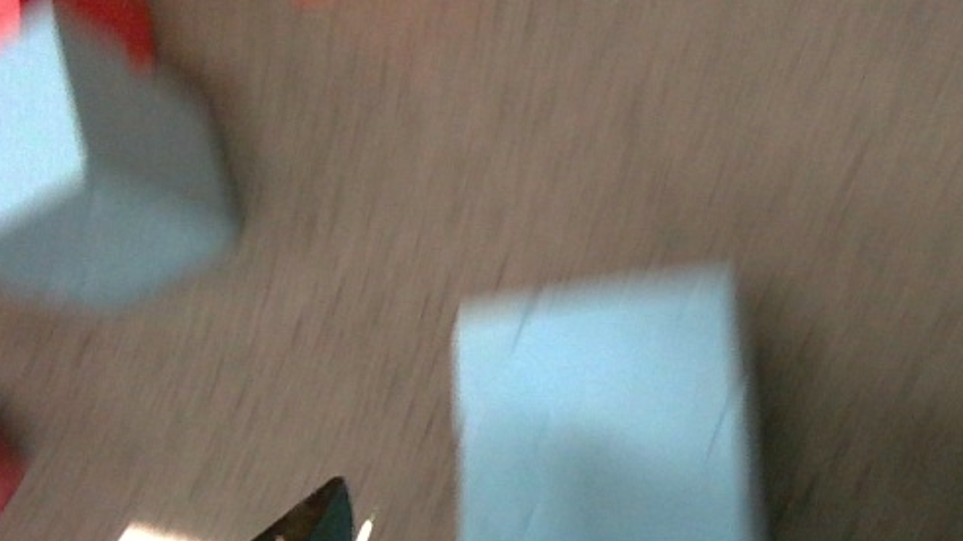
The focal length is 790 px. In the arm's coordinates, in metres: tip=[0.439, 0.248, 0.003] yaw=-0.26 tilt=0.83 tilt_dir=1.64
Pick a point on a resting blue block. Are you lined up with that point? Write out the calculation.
Resting blue block: pixel (610, 490)
Where the gripper would land if lowered straight down: (692, 504)
Offset right in the image ≈ -0.014 m
Offset up in the image ≈ 0.001 m
Image right, in the arm's axes = (cos(yaw), sin(yaw)) = (cos(-0.26), sin(-0.26)) = (0.966, -0.257)
Image up, in the arm's axes = (-sin(yaw), cos(yaw)) = (0.257, 0.966)
Move = offset right × image right + offset up × image up = -0.014 × (0.966, -0.257) + 0.001 × (0.257, 0.966) = (-0.013, 0.005) m
New position = tip + move = (0.439, 0.248) + (-0.013, 0.005) = (0.426, 0.253) m
Length of the move = √((-0.013)² + 0.005²) = 0.014 m
Lined up (within 0.02 m)? 0.014 < 0.02, so yes
